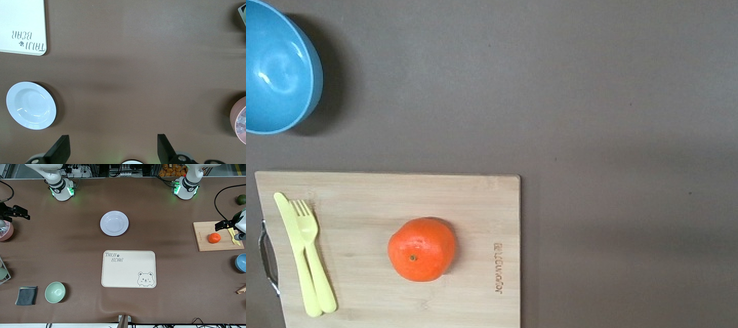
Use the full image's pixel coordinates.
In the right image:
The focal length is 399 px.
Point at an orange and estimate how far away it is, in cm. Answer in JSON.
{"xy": [422, 249], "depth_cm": 44.6}
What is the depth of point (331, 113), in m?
0.474
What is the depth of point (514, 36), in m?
0.439
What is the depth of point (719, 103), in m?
0.448
